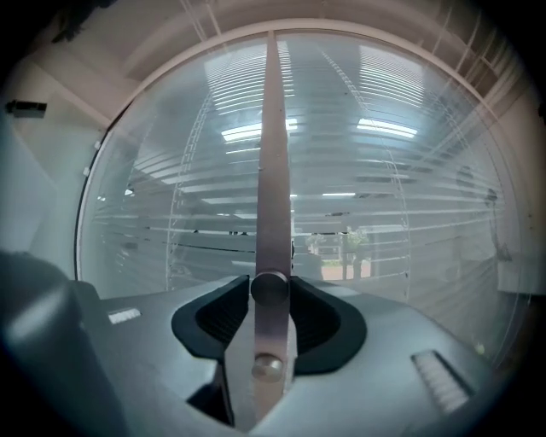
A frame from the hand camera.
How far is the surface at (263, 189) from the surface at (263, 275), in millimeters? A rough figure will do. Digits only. 75
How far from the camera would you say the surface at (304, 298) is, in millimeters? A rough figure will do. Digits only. 84
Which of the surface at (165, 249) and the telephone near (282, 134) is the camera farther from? no telephone in view
